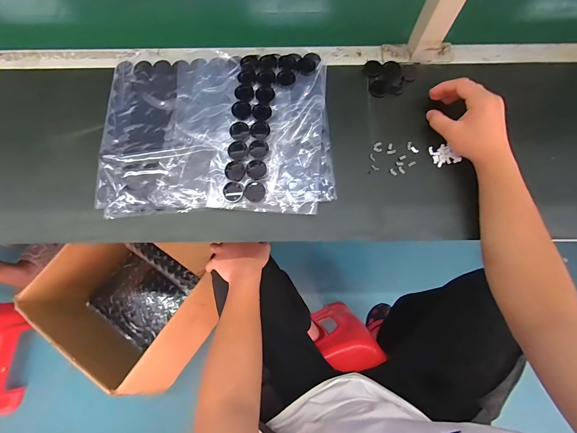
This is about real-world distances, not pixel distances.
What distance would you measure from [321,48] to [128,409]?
1.618m

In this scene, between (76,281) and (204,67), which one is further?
(76,281)

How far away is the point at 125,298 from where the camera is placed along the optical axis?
1026 mm

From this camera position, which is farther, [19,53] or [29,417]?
[29,417]

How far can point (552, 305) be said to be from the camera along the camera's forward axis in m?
0.330

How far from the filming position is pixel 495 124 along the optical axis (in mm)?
379

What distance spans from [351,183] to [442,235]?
5.90 inches

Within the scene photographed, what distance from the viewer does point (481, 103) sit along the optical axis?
380 mm

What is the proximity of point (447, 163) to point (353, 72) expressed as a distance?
0.217 m

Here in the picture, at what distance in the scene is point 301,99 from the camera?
1.452 ft

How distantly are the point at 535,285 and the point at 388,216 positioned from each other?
18.9 centimetres

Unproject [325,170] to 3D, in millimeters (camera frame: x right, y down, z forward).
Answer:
(56, -71, 431)

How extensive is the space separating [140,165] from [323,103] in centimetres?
30.1

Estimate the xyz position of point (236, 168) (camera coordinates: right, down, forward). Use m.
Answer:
(-0.078, -0.071, 0.417)

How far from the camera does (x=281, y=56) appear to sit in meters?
0.462

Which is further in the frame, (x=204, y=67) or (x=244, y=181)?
(x=204, y=67)

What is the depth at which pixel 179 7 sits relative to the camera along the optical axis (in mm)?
1059

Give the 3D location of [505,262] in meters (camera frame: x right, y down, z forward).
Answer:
(0.278, 0.059, 0.362)

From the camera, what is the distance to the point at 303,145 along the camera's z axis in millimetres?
434

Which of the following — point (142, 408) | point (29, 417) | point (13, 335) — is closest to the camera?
point (13, 335)

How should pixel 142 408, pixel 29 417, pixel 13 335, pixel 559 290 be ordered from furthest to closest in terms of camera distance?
1. pixel 142 408
2. pixel 29 417
3. pixel 13 335
4. pixel 559 290

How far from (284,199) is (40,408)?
1467mm

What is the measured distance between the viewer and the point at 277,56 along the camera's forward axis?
0.462 metres
